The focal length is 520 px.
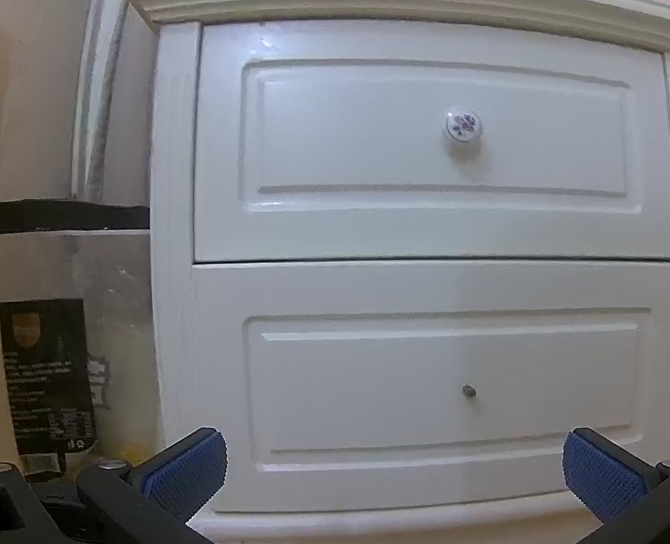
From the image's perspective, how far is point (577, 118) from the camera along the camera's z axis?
14.47 inches

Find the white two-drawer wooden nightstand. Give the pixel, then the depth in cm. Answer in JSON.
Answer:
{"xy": [429, 253], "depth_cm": 37.0}

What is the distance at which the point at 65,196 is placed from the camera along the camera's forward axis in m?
0.848

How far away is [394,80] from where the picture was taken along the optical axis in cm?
36.8

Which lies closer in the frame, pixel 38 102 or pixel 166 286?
pixel 166 286

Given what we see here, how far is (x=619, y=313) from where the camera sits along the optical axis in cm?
36.0

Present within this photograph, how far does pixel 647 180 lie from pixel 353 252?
0.249m

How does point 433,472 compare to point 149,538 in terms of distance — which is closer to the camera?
point 149,538

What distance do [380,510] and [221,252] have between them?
0.224 metres

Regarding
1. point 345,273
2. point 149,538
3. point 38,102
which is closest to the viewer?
point 149,538

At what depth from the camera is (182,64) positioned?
36.1 cm

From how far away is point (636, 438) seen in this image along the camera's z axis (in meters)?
0.362

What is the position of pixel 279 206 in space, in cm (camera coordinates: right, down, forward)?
(-4.0, -4.7, 37.1)

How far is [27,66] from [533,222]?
0.761 meters

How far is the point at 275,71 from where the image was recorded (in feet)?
1.209

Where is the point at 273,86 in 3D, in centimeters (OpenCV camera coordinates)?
(-4.7, -13.6, 36.8)

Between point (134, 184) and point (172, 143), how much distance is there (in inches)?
18.88

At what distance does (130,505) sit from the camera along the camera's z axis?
0.080m
